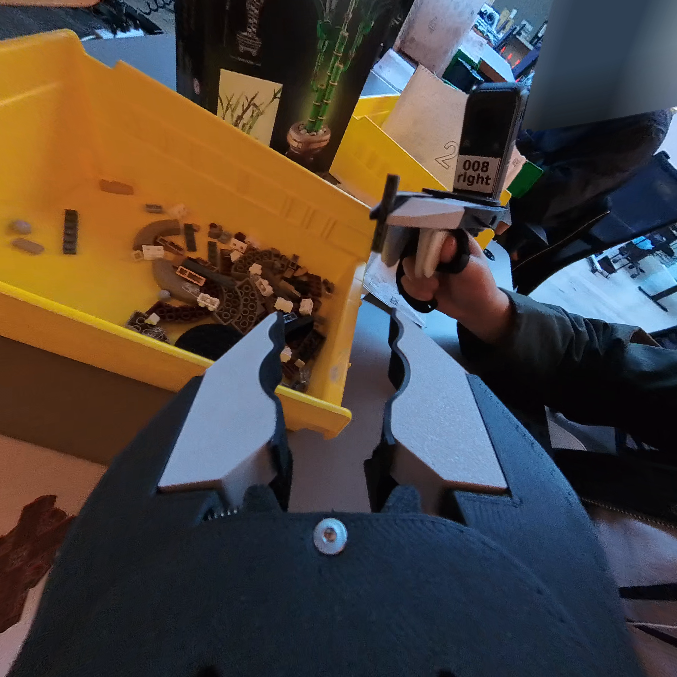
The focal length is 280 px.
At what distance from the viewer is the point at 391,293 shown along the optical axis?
0.386m

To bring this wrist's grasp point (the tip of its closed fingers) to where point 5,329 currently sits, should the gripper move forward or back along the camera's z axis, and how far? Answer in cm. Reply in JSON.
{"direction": "forward", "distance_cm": 2.0}

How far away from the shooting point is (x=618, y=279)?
11.842ft

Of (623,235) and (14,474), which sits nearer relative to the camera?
(14,474)

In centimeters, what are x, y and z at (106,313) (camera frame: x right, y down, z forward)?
(-18.2, -2.0, 22.3)

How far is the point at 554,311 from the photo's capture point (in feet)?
1.254

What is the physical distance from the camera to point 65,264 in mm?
227

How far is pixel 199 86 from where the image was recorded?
0.258 meters

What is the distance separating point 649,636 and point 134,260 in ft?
1.886

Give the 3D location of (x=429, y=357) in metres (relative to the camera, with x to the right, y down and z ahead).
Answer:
(0.032, 0.006, 0.100)

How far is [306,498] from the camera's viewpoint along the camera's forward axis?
0.225 meters

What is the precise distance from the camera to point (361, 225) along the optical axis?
0.956 ft

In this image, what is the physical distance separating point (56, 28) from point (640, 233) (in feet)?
8.709

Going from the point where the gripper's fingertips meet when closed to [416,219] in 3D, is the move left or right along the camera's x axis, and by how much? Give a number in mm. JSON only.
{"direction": "right", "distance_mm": 51}

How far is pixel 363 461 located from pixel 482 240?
429mm

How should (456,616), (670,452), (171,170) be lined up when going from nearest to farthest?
1. (456,616)
2. (171,170)
3. (670,452)

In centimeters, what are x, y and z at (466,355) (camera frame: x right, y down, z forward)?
(18.0, 2.4, 40.1)

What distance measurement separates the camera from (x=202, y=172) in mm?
272

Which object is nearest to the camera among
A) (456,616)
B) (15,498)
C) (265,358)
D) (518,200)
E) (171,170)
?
(456,616)

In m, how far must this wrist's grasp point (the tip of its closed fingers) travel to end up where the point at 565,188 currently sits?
1.007

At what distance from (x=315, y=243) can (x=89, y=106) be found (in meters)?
0.219

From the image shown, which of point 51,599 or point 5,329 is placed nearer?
point 51,599

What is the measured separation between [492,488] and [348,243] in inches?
11.10

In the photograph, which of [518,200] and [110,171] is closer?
[110,171]

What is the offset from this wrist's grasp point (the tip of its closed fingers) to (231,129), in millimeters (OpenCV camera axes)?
(-91, -165, 91)

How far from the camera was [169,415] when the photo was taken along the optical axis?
3.09 inches

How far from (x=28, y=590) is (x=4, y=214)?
24.9 cm
